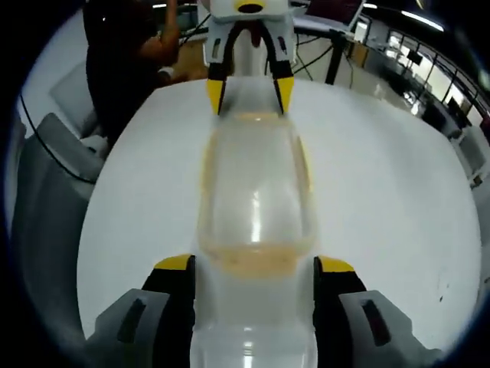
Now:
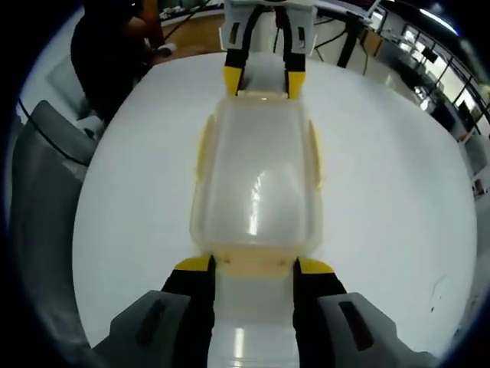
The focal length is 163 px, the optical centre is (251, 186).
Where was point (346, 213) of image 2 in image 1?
[339, 213]
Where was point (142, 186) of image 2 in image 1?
[150, 198]
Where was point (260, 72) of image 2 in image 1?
[254, 94]
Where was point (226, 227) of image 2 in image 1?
[229, 230]
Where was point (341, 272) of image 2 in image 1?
hidden
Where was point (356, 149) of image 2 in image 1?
[344, 157]
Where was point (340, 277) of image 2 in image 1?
hidden
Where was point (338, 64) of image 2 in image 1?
[326, 81]
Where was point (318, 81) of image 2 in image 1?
[306, 99]
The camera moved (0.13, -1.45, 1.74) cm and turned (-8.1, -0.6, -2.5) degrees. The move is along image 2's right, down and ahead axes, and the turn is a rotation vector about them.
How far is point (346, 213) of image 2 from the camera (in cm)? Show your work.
In image 1: (339, 213)
Lens distortion: too large to triangulate
Estimated depth ≈ 13.4 cm
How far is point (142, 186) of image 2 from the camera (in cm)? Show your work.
In image 1: (150, 198)
Lens distortion: too large to triangulate
Estimated depth ≈ 14.4 cm
